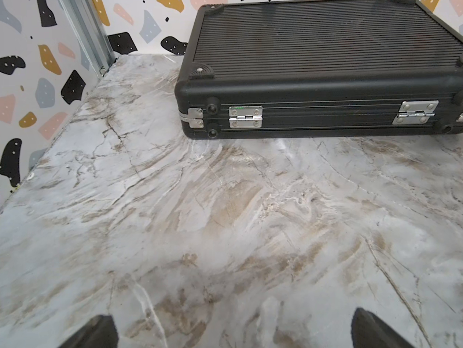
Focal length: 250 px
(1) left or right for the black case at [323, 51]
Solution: Easy: right.
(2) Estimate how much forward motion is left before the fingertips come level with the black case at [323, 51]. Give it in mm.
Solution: That'd be 219 millimetres.
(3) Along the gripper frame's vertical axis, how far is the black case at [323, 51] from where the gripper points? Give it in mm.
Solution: Go 88 millimetres up.
